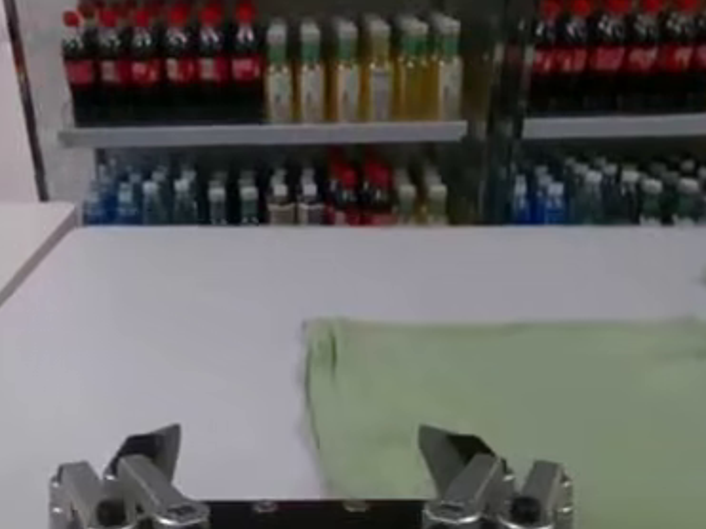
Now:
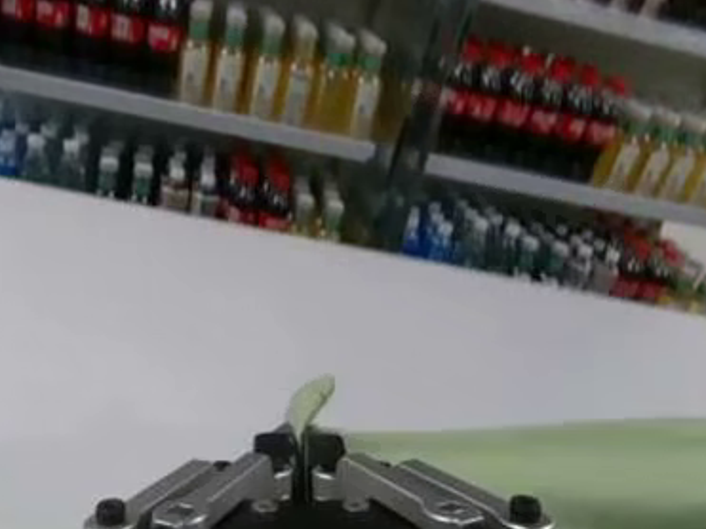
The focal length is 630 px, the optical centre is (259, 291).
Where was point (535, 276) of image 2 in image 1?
[665, 219]
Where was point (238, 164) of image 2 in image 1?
[336, 170]
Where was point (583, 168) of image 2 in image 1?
[699, 96]
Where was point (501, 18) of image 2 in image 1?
out of view
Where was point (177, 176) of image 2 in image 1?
[281, 192]
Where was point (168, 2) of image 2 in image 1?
[245, 35]
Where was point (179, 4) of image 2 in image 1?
[255, 35]
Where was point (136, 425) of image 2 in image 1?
[286, 402]
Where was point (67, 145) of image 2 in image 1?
[177, 185]
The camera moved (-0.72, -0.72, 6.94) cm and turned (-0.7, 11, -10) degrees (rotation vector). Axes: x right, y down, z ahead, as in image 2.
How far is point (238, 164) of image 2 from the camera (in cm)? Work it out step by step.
Same point in image 1: (336, 170)
Lens distortion: small
With the camera's turn undone = (336, 170) rotated by (0.7, -11, 10) degrees = (236, 168)
Parallax in y = 168 - 164 = 4 px, too small to triangulate
Depth ≈ 143.5 cm
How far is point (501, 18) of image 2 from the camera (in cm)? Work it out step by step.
Same point in image 1: out of view, so can't triangulate
Depth ≈ 155.1 cm
